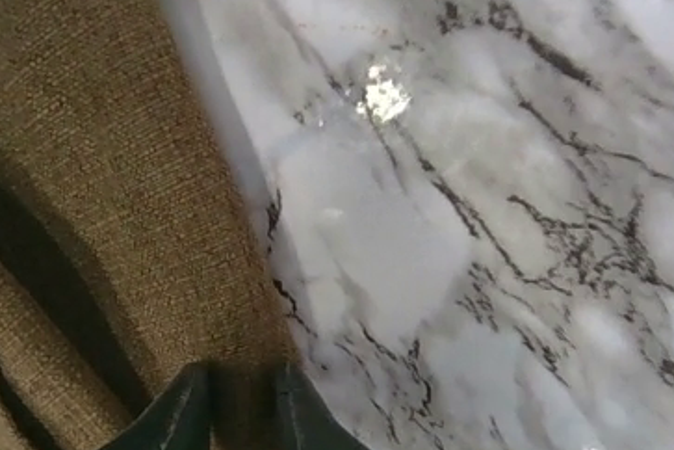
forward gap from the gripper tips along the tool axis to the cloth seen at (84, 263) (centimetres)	2.5
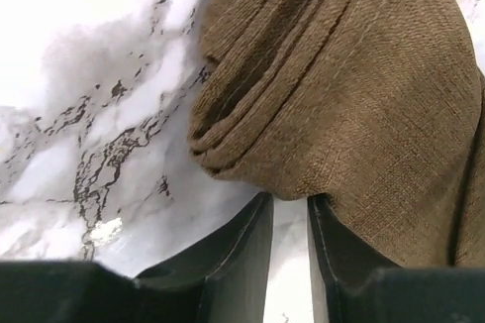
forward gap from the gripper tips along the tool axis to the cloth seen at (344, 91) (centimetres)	1.3
